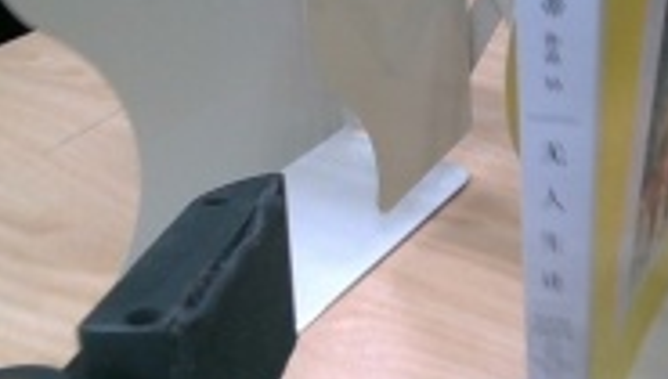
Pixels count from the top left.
[request] Compare pixel column 348, row 66 with pixel column 142, row 312: which one is closer to the camera?
[reply] pixel column 142, row 312
[request] From this vantage point, how far off is pixel column 380, row 268?
[reply] ~32.5 cm
[request] Need to know if pixel column 254, row 366 is further from the camera than pixel column 536, row 337. True or false?
[reply] false
[request] Distance from camera to pixel column 579, row 333: does it exceed 37 cm? True or false?
[reply] false
[request] Give the depth of pixel column 34, row 319 relative to the camera.
[reply] ~33.7 cm
[request] Please compute the straight-line distance between pixel column 536, row 337 and pixel column 380, row 268.
[reply] ~15.4 cm
